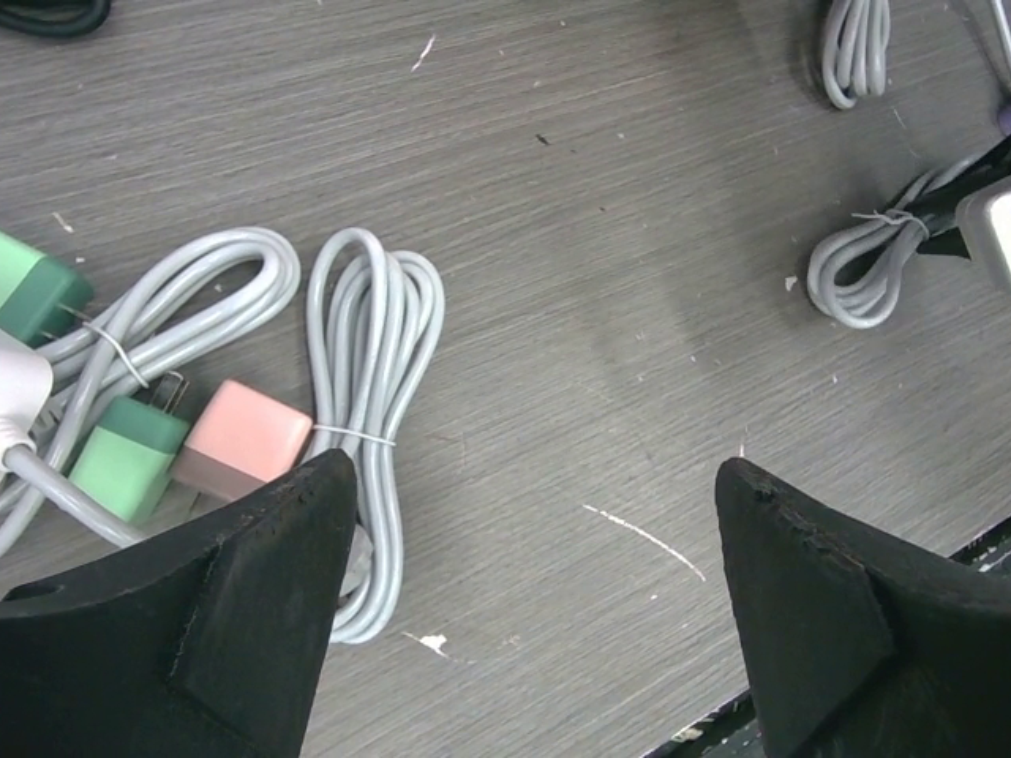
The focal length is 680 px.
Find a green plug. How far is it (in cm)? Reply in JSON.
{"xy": [119, 472], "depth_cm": 24.9}
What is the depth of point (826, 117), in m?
0.43
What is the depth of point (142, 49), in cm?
30.8
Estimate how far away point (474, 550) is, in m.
0.33
